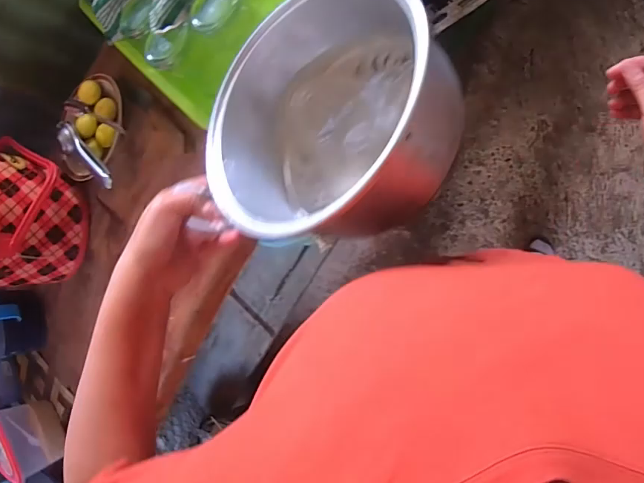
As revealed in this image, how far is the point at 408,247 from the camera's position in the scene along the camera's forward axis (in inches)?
55.12

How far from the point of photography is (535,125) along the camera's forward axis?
1.248m

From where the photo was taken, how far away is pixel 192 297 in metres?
0.673

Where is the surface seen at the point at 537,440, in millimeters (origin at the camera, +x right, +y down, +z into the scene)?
(89, 90, 170)

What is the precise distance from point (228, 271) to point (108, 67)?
0.443 meters

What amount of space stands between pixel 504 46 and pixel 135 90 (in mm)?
1116

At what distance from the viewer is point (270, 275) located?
132.5 centimetres

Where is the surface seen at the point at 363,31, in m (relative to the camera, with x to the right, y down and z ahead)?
(0.037, -0.223, 0.450)

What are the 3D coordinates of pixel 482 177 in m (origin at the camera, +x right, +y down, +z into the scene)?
(0.485, -0.193, 1.317)

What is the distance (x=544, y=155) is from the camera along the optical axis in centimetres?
123.6

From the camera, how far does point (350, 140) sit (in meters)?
0.441

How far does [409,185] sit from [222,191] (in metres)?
0.170

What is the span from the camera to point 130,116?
0.716 metres

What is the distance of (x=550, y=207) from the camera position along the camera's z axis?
122.9cm

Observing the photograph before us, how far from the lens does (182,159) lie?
65.6cm
